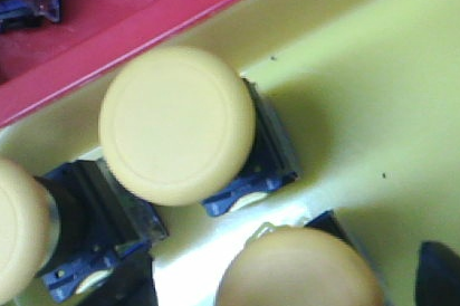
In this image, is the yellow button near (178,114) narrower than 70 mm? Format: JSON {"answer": true}
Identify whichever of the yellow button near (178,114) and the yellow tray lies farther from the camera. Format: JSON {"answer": "yellow tray"}
